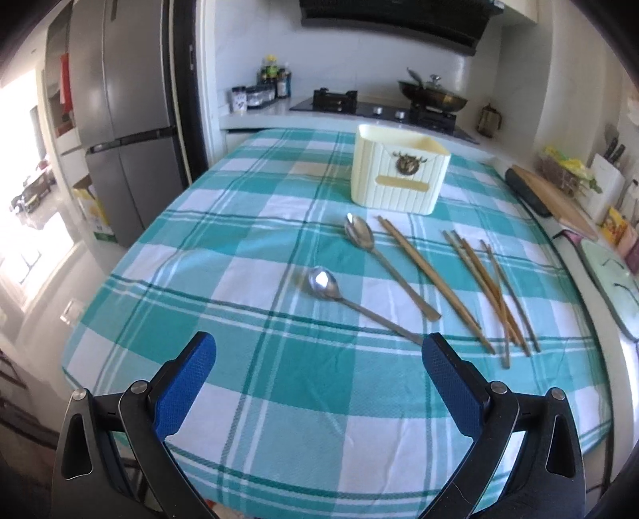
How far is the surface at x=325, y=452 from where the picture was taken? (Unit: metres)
0.165 m
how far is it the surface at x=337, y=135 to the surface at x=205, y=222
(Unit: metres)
0.551 m
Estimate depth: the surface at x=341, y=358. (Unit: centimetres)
23.5 cm
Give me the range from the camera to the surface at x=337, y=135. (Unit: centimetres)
72.5 cm
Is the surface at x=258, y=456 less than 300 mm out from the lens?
yes
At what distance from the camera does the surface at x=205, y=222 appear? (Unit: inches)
15.1 in
